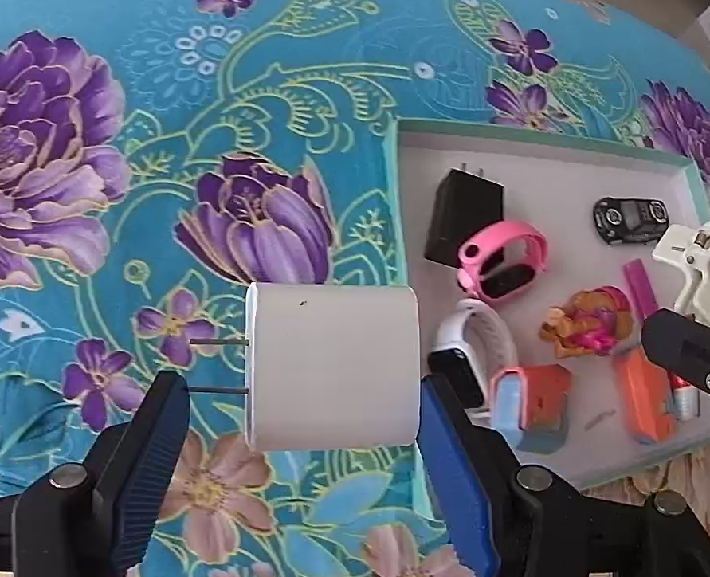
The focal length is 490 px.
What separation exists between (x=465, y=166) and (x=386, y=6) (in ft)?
0.47

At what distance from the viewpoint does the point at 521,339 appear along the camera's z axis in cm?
29.2

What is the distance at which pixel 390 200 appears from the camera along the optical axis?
271 mm

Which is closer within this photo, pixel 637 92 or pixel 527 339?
pixel 527 339

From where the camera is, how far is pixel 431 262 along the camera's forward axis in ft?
0.95

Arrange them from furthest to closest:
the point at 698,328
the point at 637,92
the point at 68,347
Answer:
the point at 637,92, the point at 68,347, the point at 698,328

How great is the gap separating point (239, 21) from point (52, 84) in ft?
0.45

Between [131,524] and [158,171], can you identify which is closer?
[131,524]

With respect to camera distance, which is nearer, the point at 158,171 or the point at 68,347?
the point at 68,347

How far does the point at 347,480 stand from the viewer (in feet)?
0.81

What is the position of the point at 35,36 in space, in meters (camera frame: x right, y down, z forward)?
(-0.227, -0.181, 0.262)

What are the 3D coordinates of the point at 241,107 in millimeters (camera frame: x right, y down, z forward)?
(-70, -114, 288)

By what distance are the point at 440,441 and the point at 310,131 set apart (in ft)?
0.79

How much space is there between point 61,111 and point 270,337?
0.841 feet

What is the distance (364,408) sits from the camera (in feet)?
0.37

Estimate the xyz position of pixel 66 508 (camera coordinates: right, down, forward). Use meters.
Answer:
(-0.043, 0.036, 0.061)

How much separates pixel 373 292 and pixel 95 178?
0.719 ft

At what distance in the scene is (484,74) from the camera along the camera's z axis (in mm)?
341

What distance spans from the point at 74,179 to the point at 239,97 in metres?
0.12

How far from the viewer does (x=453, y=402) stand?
0.11 m

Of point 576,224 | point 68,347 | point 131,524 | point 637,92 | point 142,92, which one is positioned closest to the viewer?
point 131,524

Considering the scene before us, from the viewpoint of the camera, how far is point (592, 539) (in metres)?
0.07

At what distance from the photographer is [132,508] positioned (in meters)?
0.07
